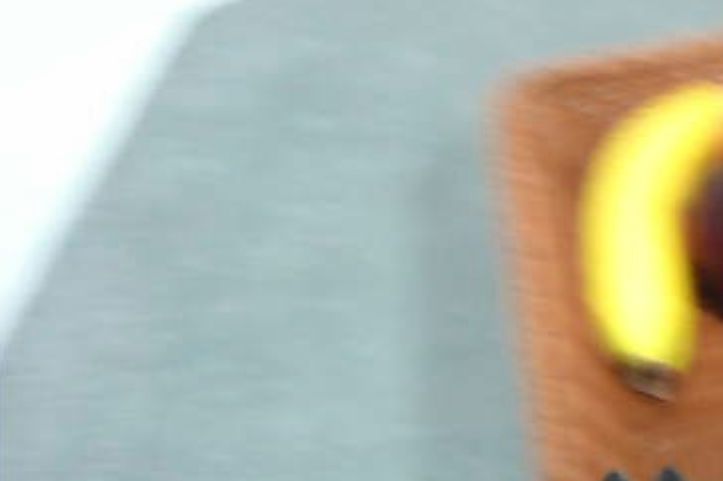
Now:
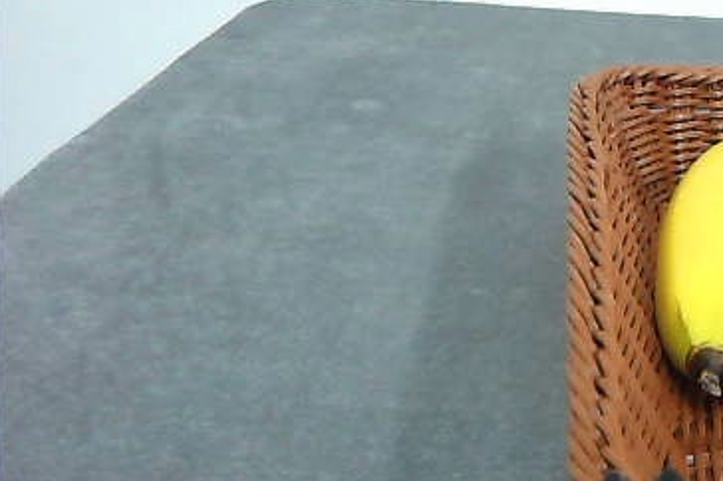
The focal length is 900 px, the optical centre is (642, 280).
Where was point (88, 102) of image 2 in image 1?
[50, 131]
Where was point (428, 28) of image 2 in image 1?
[356, 15]
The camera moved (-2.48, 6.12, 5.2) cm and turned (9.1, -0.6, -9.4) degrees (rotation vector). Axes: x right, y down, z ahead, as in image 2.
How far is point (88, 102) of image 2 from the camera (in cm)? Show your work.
In image 1: (50, 131)
Lens distortion: small
Without the rotation = (50, 131) rotated by (-9.1, 0.6, 9.4) degrees = (96, 184)
Shift in y = 184 − 102 = 82 px
Pixels from centre = 184 − 280 = -96 px
Depth = (focal length × move down − pixels from centre × move ahead) / shift = (900 × 6.12 − (-96) × 5.2) / 82 = (5508 − (-499.2)) / 82 = 6007.2 / 82 = 73.3 cm
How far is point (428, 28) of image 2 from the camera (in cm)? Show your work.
In image 1: (356, 15)
Lens distortion: small
Without the rotation = (356, 15) rotated by (-9.1, 0.6, 9.4) degrees = (410, 124)
Shift in y = 124 − 28 = 96 px
Pixels from centre = 124 − 280 = -156 px
Depth = (focal length × move down − pixels from centre × move ahead) / shift = (900 × 6.12 − (-156) × 5.2) / 96 = (5508 − (-811.2)) / 96 = 6319.2 / 96 = 65.8 cm
